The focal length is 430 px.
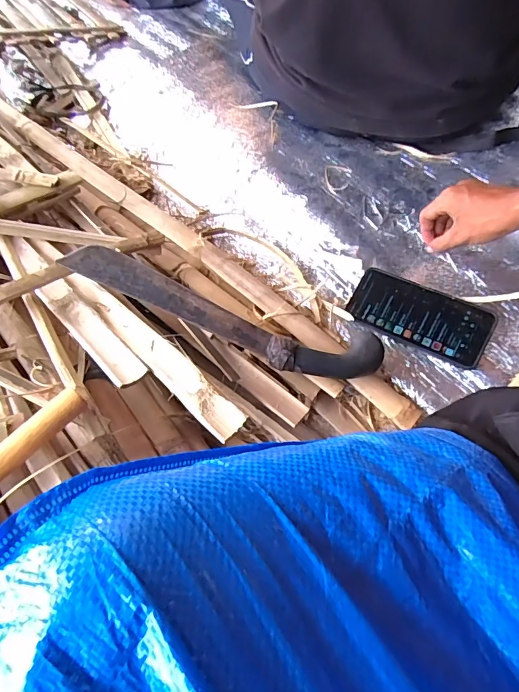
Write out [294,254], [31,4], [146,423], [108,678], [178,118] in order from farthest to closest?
[31,4]
[178,118]
[294,254]
[146,423]
[108,678]

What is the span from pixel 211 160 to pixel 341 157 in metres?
0.214

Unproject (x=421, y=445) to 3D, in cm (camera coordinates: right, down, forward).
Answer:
(12.1, 7.4, 32.5)

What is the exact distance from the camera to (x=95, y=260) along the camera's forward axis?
0.487 metres

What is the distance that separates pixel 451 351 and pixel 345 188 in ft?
0.996

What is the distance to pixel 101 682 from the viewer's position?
0.564 feet

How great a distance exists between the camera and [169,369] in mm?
435

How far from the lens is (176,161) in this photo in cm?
73.7

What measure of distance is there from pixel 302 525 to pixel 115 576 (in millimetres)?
101

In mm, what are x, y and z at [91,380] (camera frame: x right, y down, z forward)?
(-181, 38, 466)

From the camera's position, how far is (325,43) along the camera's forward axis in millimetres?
580

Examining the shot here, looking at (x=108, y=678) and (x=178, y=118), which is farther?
(x=178, y=118)

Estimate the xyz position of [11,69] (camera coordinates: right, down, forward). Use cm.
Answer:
(-53.7, -59.8, 93.8)

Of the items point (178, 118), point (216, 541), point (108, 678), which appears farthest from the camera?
point (178, 118)

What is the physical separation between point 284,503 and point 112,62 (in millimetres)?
977

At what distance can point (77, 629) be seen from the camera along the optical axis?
17.6 cm

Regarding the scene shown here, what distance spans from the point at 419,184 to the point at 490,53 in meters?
0.177

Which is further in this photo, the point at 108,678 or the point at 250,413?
the point at 250,413

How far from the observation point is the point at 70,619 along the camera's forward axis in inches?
6.96

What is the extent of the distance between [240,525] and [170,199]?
0.593 metres

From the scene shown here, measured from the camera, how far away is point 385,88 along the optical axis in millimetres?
607

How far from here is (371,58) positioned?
58.0cm

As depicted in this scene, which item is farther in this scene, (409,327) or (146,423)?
(409,327)
